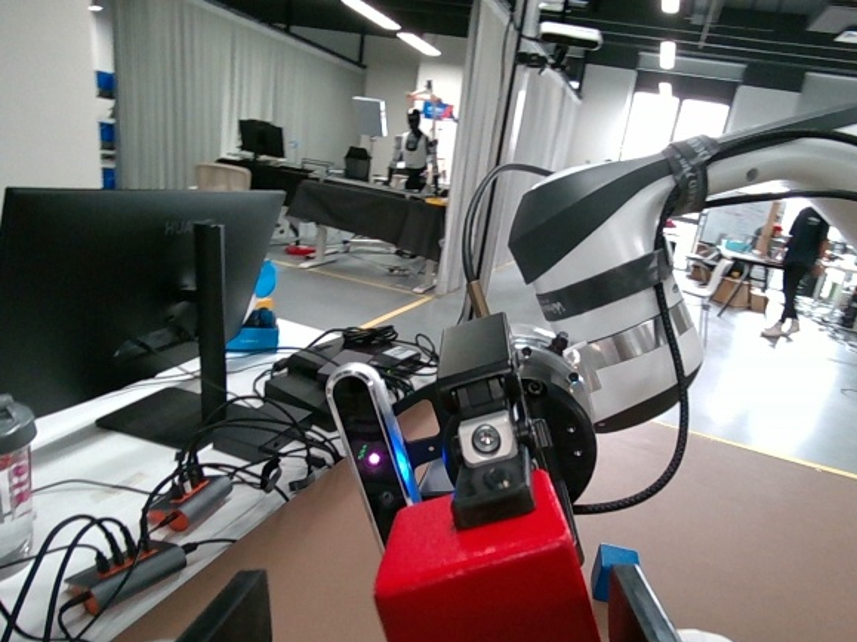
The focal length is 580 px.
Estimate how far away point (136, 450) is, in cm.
87.2
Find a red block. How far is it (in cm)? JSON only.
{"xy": [484, 610], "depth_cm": 13.9}
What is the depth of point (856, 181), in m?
0.375
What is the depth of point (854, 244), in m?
0.412
